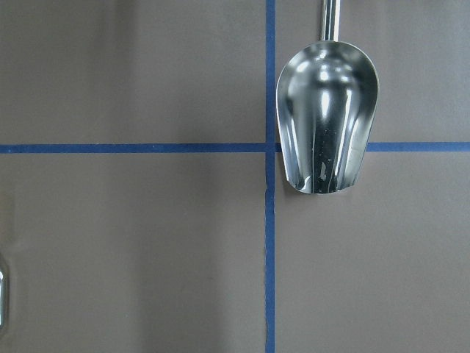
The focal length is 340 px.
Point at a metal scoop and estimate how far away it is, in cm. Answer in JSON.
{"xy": [327, 93], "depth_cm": 32.7}
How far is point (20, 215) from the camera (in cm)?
37.4
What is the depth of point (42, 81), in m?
0.381
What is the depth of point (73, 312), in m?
0.366
